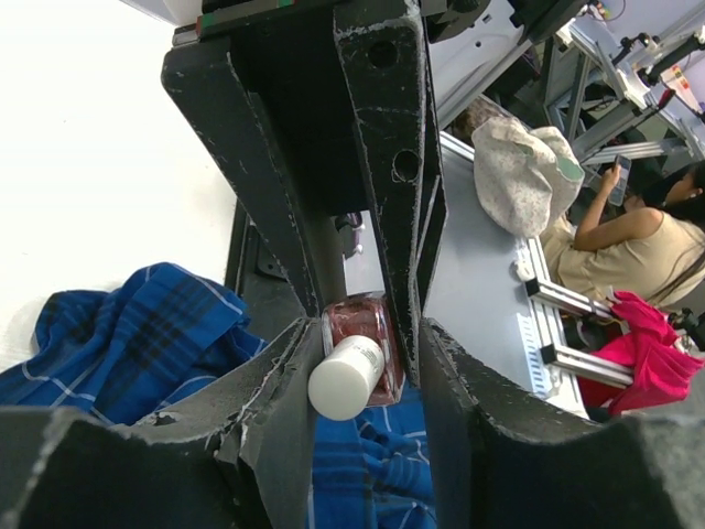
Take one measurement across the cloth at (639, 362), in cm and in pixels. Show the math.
Real size ~ 16.6 cm
Edges: (604, 347), (689, 383)
Apparent size = sqrt((689 - 604)**2 + (383 - 347)**2) = 92 px
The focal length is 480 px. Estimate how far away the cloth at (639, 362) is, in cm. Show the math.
Distance from the camera = focal length * real size / apparent size = 480 * 16.6 / 92 = 86.6 cm
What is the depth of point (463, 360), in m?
0.103
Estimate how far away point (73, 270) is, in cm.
40.8
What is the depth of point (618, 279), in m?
1.404
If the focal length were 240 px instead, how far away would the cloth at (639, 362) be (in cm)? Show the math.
Distance from the camera = focal length * real size / apparent size = 240 * 16.6 / 92 = 43.3 cm
